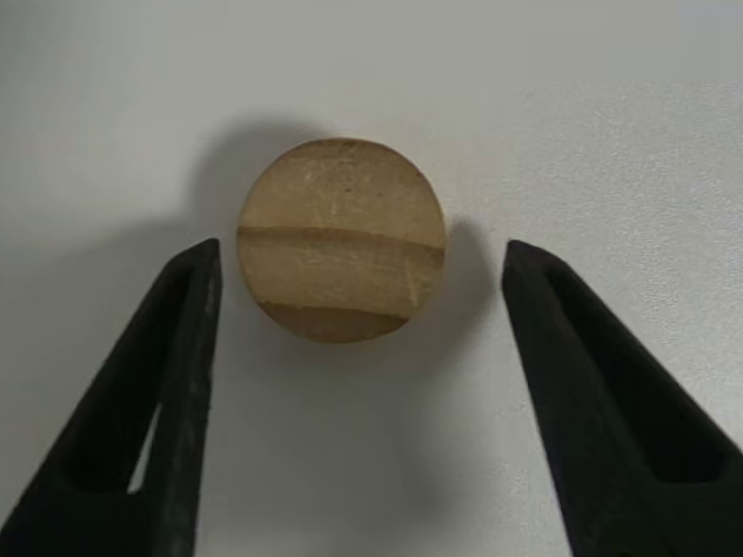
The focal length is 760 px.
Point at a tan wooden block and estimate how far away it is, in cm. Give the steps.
Position in the image: (341, 236)
Edges: (236, 240), (448, 240)
Span in pixels = 448 - 236 = 212 px
Real span ≈ 3.3 cm
Distance = focal length · real span / span in pixels = 760 · 3.3 / 212 = 11.8 cm
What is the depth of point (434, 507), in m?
0.146
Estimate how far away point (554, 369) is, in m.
0.099
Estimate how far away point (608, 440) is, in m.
0.081
